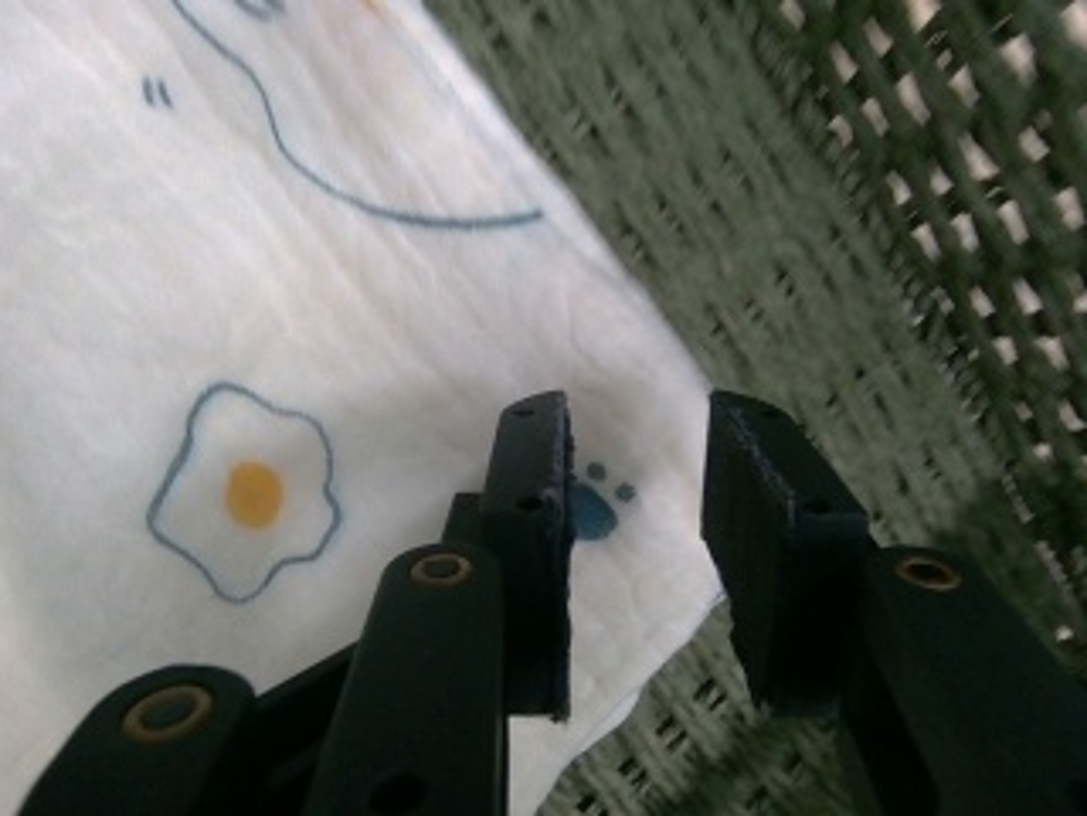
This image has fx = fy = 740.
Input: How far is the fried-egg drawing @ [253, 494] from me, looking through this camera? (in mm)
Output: 113 mm.
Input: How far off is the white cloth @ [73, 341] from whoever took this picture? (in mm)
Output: 101 mm.
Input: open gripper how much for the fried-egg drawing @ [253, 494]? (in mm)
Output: 25 mm.
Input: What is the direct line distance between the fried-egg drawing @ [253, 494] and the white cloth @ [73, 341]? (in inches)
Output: 1.3 in.
